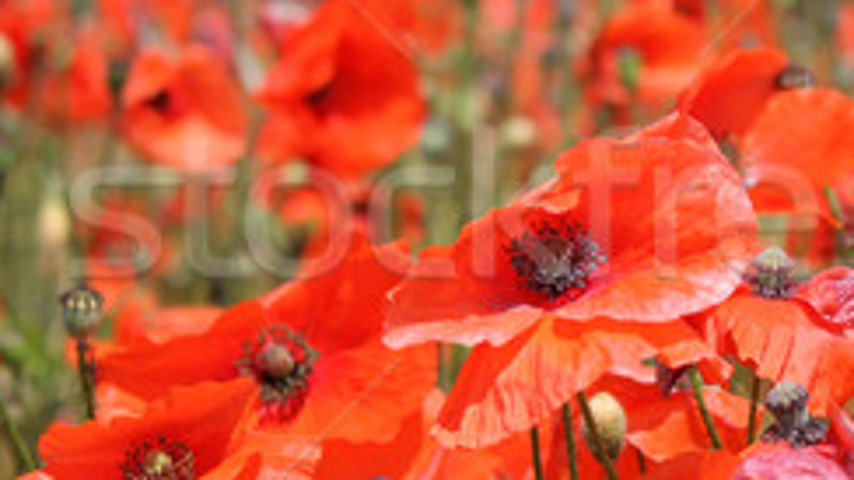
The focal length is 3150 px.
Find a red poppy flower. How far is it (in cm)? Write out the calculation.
Pixel: (579, 275)
Edges: (435, 429), (733, 169)
Span in pixels = sqrt((733 - 435)^2 + (429 - 169)^2) = 395 px
Actual span: about 5.8 cm
Depth = focal length * actual span / span in pixels = 3150 * 5.8 / 395 = 46.3 cm
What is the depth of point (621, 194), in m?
0.47
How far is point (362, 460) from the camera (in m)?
0.50
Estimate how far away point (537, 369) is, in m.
0.45
